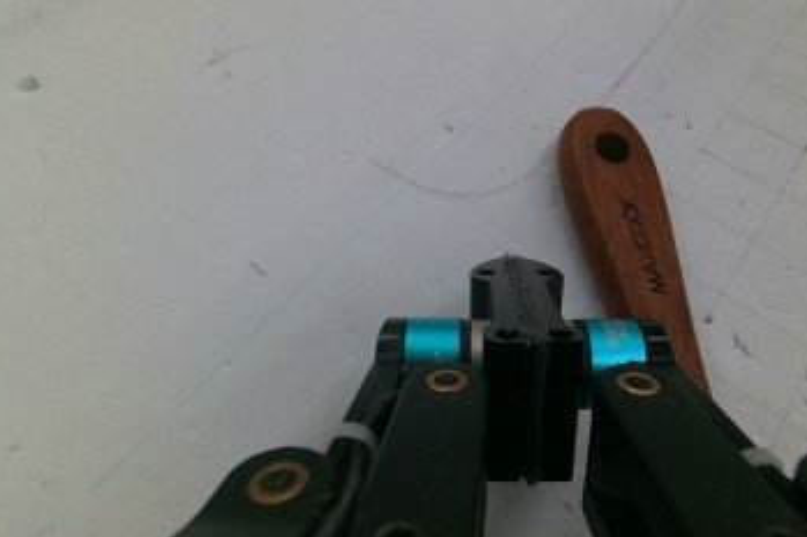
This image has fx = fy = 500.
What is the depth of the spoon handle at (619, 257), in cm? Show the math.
Real size ≈ 2.1 cm
Edge pixels: (588, 265), (674, 244)
Size in the image = √((674 - 588)² + (265 - 244)²) = 89 px
Distance = focal length × real size / size in the image = 500 × 2.1 / 89 = 11.8 cm
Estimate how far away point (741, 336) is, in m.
0.119
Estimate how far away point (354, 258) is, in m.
0.127
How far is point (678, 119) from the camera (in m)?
0.151
